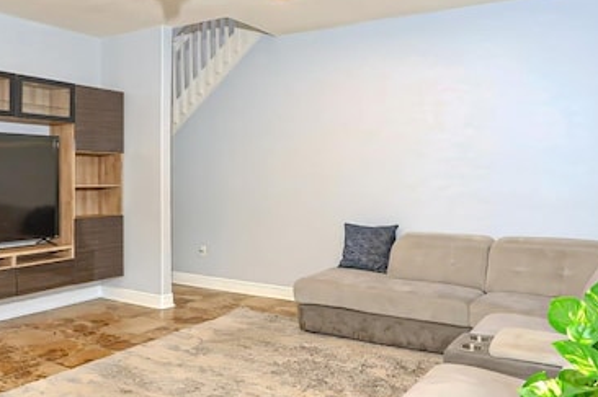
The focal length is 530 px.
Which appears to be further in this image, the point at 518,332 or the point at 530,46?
the point at 530,46

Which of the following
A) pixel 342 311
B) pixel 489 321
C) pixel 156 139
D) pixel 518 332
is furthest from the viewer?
pixel 156 139

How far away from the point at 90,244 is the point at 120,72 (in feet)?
5.90

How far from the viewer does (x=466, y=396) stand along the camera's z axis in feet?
6.76

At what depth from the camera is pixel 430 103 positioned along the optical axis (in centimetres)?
488

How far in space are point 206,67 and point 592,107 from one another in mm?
3957

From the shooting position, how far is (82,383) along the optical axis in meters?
3.33

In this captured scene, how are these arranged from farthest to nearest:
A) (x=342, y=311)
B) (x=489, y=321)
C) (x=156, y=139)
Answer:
(x=156, y=139) → (x=342, y=311) → (x=489, y=321)

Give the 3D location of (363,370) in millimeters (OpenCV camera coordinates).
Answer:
(428, 1144, 3616)

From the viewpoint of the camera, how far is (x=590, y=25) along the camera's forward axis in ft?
13.8

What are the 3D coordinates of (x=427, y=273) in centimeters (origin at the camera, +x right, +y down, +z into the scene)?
(106, 62, 447)

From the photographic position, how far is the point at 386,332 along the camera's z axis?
412cm

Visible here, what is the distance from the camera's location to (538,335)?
2661 millimetres

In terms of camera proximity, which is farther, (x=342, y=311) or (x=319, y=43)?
(x=319, y=43)

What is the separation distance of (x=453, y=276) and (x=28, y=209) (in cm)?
373

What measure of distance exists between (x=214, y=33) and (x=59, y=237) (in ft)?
9.39

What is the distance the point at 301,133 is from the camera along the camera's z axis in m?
5.58

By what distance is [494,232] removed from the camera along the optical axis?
4.63 meters

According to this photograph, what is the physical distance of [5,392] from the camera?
3.17 metres

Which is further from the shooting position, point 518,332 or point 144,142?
point 144,142

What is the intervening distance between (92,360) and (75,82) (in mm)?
2967

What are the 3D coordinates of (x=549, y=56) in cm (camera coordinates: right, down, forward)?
(204, -116, 438)

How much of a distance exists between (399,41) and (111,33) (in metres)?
2.92
